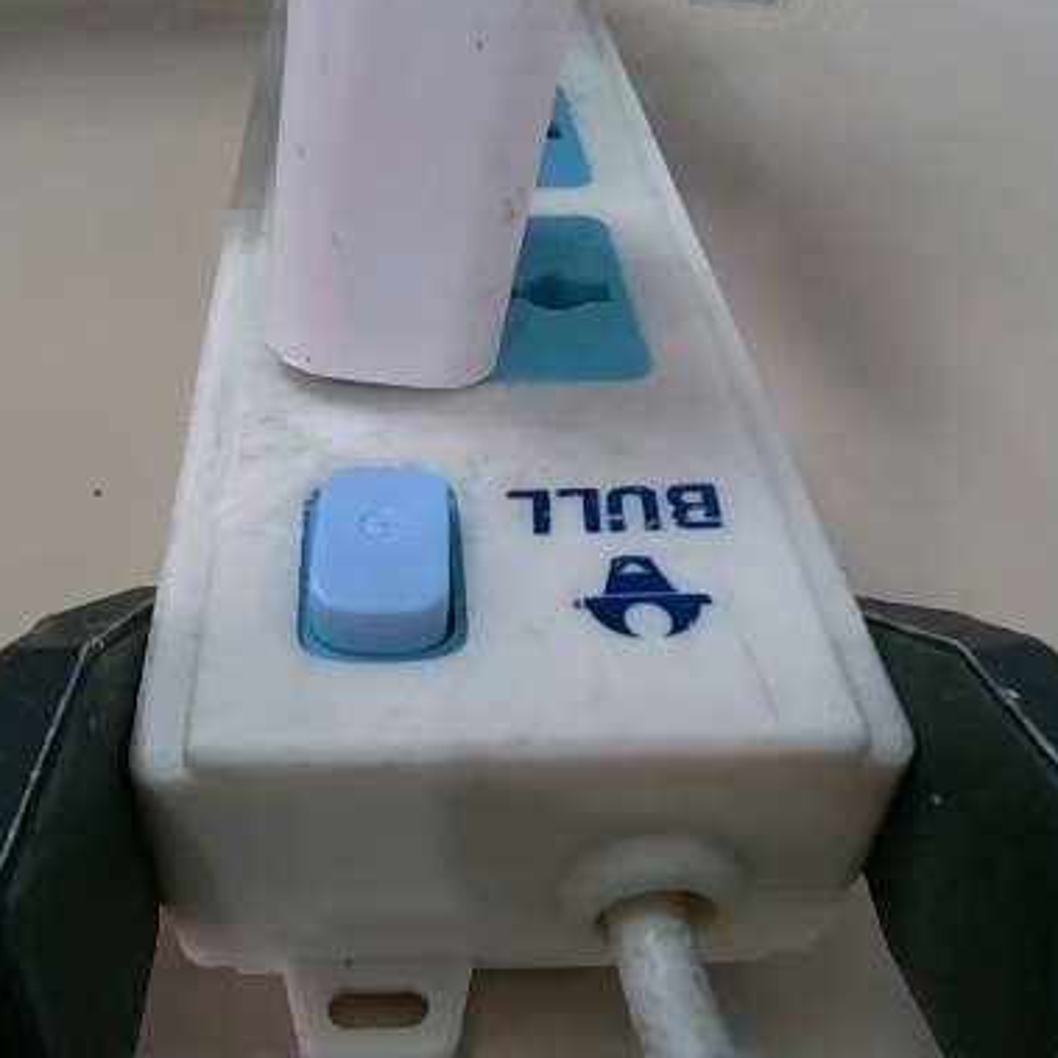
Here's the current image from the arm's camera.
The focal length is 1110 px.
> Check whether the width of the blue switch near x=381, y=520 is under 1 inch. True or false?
true
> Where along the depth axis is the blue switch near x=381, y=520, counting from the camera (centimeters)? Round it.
9 centimeters
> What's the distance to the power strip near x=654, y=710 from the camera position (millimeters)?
77 millimeters
